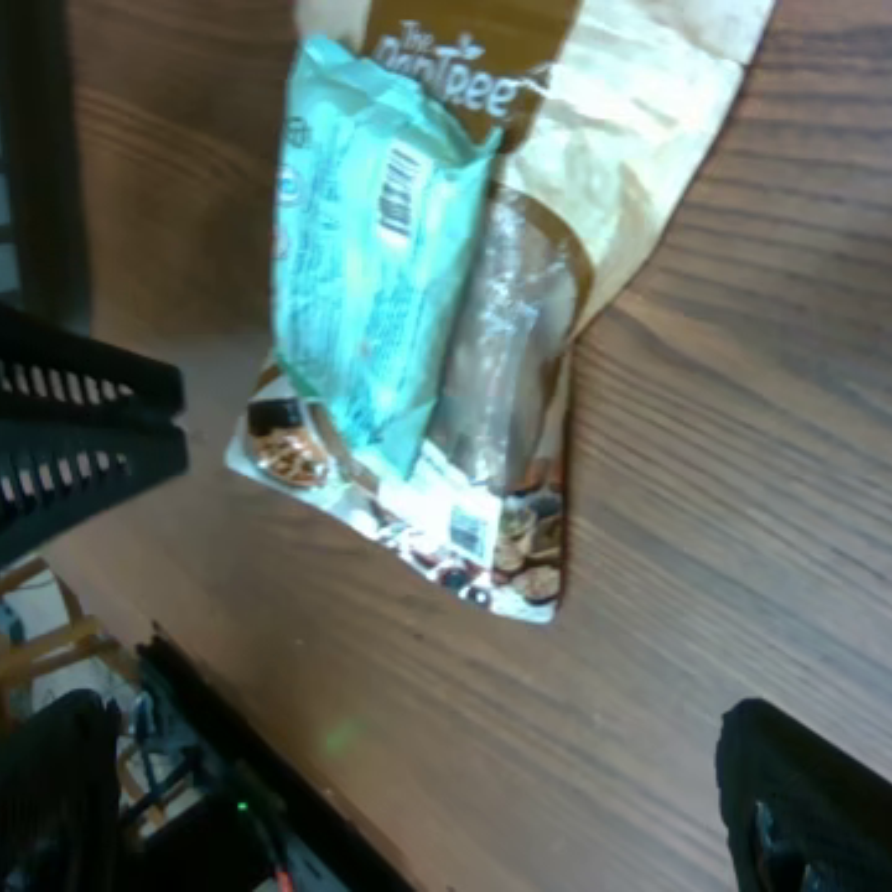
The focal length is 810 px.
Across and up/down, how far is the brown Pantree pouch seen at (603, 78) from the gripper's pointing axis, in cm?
4.2 cm to the right / 7.1 cm up
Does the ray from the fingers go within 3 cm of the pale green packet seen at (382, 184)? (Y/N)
N
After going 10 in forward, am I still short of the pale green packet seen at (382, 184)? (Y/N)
N
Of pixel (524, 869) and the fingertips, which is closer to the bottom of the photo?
pixel (524, 869)
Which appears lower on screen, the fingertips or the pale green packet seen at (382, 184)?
the fingertips
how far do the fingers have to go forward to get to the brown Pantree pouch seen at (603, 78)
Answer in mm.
161 mm
